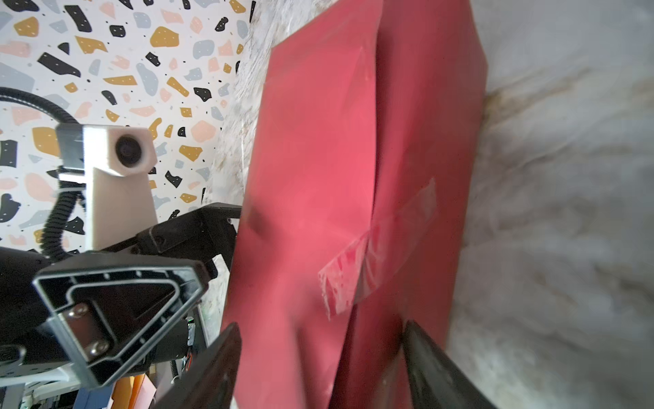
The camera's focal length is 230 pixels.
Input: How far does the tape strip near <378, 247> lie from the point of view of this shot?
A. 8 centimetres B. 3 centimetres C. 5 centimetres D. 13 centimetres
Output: A.
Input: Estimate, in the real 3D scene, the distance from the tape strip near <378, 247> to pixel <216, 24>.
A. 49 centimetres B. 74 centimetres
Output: B.
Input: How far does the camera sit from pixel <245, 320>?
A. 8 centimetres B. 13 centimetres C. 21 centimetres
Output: B.
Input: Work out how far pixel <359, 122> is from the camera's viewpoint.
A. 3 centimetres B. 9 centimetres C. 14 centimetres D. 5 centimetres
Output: B.
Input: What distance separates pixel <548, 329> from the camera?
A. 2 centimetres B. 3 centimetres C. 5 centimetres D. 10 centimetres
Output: D.
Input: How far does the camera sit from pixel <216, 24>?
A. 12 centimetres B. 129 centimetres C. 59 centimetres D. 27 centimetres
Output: C.
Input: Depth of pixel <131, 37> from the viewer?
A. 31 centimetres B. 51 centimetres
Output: B.
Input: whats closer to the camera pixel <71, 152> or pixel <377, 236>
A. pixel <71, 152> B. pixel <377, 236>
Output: B.
